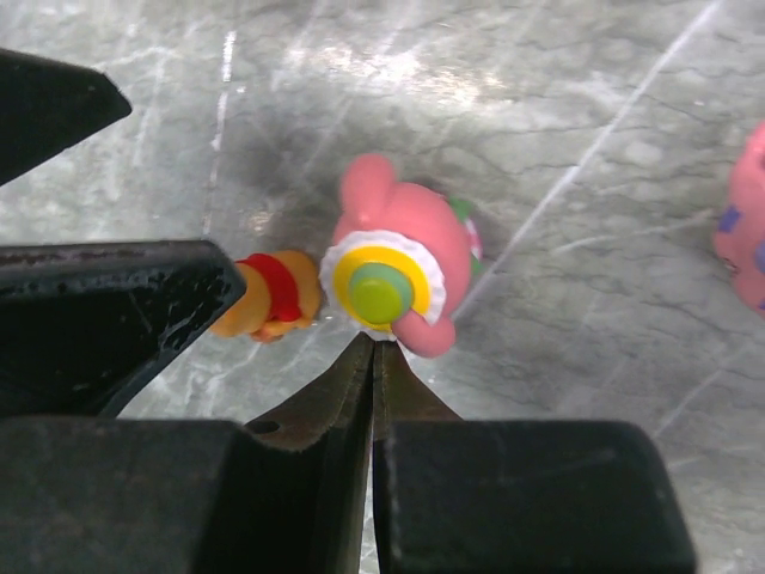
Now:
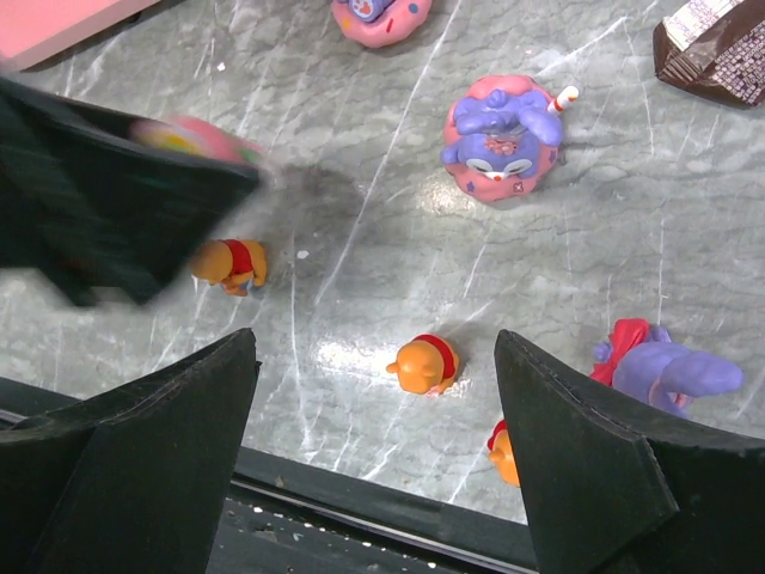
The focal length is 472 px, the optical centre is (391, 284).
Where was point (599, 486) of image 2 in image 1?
on the gripper
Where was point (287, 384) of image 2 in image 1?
hidden
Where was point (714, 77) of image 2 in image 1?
out of view
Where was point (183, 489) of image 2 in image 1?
on the gripper
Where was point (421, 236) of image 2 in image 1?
[604, 324]
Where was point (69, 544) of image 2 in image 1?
on the gripper
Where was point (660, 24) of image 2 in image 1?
out of view
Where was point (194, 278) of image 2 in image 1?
hidden
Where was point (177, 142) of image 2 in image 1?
moved
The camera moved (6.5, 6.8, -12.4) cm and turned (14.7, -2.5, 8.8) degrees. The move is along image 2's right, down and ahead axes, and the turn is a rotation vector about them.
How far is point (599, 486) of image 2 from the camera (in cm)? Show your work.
In image 1: it moves with the camera, so can't triangulate
Estimated depth ≈ 7.4 cm
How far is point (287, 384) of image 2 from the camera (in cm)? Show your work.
In image 1: hidden, so can't triangulate
Estimated depth ≈ 30.4 cm
